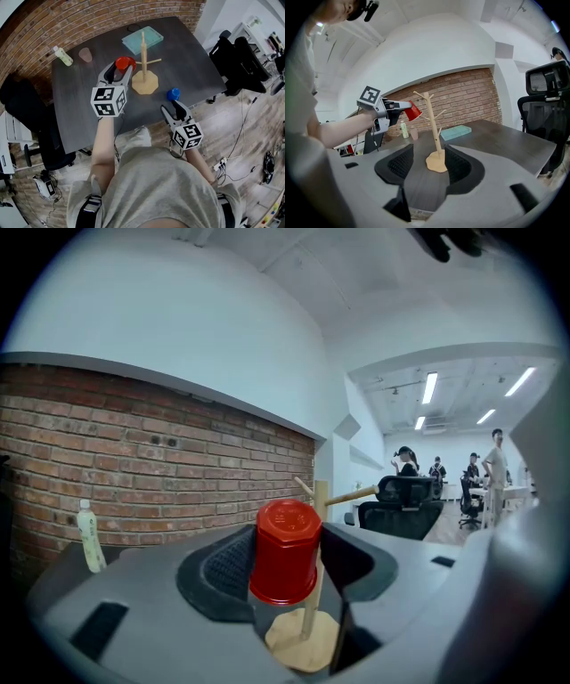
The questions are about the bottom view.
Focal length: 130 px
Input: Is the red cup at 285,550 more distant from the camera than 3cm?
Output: Yep.
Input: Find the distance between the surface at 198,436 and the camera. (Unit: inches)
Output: 21.9in.
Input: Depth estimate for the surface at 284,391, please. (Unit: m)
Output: 0.793m.
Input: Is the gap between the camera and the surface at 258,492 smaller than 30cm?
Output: Nope.
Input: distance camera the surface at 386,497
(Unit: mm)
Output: 608mm.
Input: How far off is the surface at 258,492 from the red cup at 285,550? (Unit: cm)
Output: 73.5cm.
